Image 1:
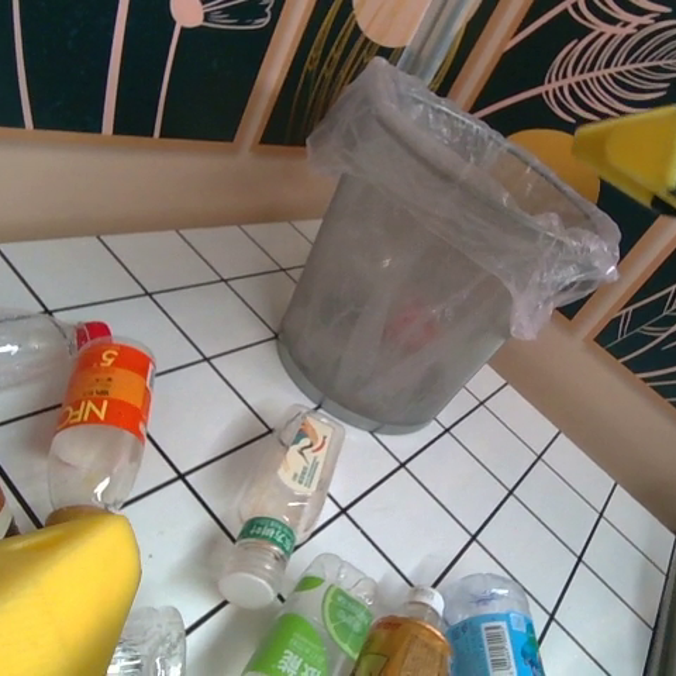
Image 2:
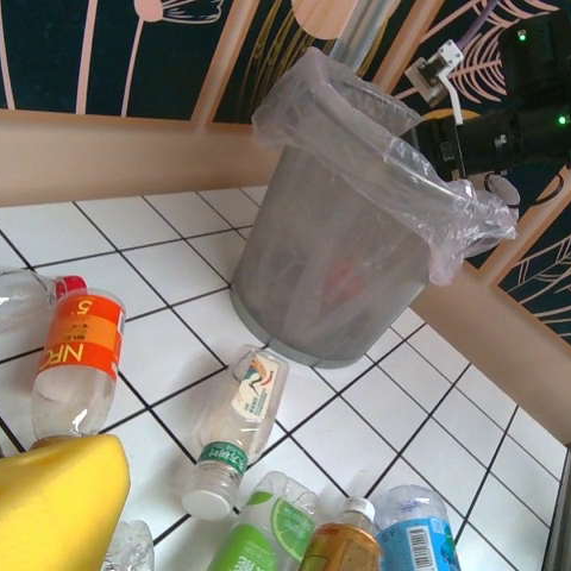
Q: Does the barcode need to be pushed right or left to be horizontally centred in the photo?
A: Left.
